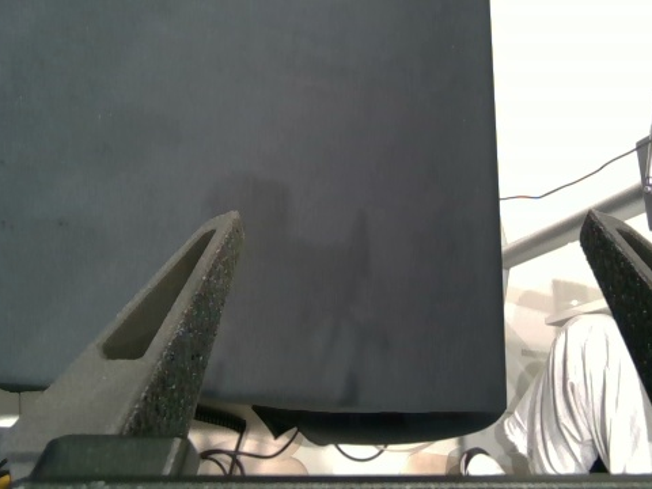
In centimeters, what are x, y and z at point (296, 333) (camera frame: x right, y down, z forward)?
(-2.2, 7.0, 35.0)

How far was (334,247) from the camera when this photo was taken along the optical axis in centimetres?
37.9

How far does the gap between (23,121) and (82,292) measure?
0.447ft

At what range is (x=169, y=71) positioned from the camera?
0.387m

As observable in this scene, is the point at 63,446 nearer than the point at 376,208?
Yes

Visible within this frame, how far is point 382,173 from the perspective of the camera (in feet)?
1.355

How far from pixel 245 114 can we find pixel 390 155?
0.138 m

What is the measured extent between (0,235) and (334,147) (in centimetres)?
25.7

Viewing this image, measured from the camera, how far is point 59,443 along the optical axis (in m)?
0.066

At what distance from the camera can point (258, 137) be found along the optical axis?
391 mm

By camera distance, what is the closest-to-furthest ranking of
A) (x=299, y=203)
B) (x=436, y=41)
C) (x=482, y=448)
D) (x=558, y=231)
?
(x=299, y=203) → (x=436, y=41) → (x=558, y=231) → (x=482, y=448)

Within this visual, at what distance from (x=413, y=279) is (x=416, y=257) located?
0.021 meters

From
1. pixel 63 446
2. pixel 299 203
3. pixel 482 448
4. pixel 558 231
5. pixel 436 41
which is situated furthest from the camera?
pixel 482 448

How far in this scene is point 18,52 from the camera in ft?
1.179

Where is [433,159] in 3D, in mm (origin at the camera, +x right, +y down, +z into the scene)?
(108, -85, 433)

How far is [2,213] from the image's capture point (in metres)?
0.323

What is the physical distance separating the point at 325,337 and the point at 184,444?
293 mm

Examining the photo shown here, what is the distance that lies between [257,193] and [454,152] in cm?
20.6

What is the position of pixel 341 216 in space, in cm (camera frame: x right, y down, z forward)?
(1.4, -2.5, 39.0)

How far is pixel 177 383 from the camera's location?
0.087m

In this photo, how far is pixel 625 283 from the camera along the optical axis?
96mm

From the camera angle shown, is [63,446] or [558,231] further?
[558,231]

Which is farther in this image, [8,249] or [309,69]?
[309,69]
